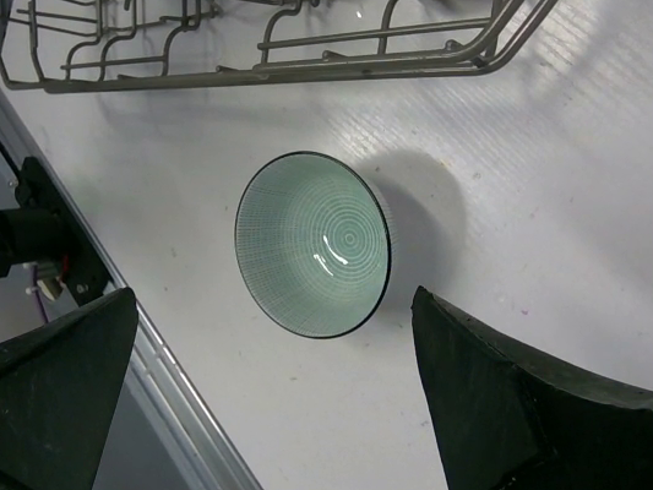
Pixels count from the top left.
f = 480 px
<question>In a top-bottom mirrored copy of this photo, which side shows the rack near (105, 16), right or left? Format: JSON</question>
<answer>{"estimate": "left"}</answer>
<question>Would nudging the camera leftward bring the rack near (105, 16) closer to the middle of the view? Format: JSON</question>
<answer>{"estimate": "yes"}</answer>
